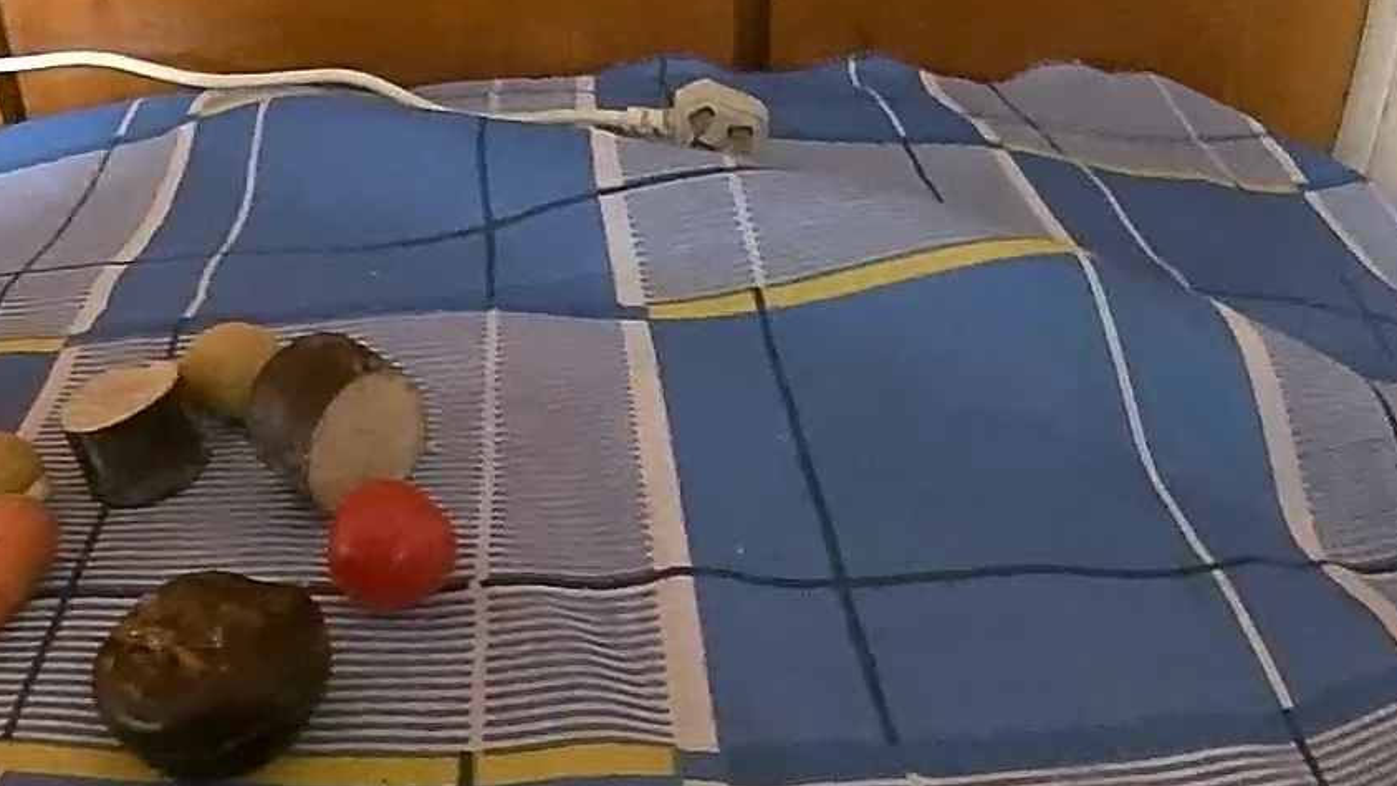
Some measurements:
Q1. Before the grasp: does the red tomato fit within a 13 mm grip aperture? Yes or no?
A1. No.

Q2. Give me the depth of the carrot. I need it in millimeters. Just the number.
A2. 203

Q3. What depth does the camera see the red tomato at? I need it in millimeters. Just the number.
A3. 196

